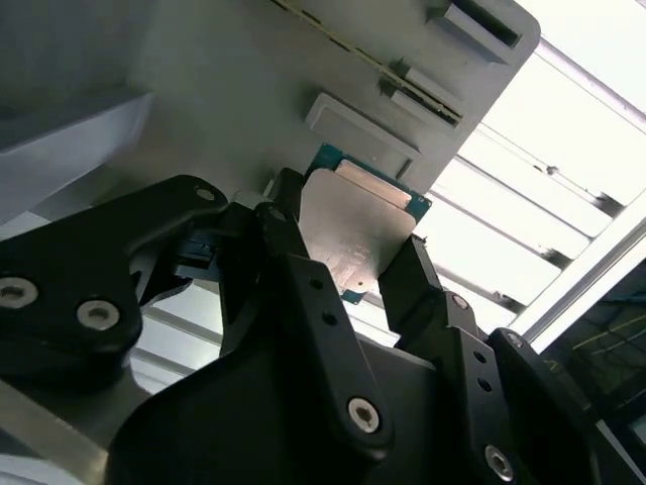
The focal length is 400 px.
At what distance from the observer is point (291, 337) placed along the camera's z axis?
0.075m

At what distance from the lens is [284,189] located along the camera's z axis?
13.3 cm

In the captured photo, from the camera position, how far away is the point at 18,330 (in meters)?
0.054

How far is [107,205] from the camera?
0.084 metres

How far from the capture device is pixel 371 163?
0.196 meters

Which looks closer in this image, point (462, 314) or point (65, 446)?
point (65, 446)

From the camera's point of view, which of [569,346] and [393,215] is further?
[569,346]

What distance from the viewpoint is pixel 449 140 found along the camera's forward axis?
0.197 m

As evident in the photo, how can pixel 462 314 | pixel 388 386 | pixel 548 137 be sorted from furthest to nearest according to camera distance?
pixel 548 137, pixel 462 314, pixel 388 386

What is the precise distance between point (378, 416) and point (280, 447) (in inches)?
0.62

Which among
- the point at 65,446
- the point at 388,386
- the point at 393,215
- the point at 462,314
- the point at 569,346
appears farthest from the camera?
the point at 569,346

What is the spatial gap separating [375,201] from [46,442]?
108mm

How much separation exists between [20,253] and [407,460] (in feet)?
0.236

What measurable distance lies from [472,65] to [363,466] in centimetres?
17.9

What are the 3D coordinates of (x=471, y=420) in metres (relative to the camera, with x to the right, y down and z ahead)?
(0.027, 0.033, 0.072)

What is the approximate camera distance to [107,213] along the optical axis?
0.271ft

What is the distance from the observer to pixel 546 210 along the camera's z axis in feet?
0.737

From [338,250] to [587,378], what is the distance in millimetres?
1520

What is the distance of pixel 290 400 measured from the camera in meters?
0.068

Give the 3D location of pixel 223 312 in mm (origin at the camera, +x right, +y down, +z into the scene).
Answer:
(-26, 19, 105)

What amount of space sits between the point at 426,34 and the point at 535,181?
3.94 inches

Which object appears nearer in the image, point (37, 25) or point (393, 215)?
point (393, 215)

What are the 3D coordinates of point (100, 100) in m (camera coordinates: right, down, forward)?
(-0.089, -0.057, 0.160)
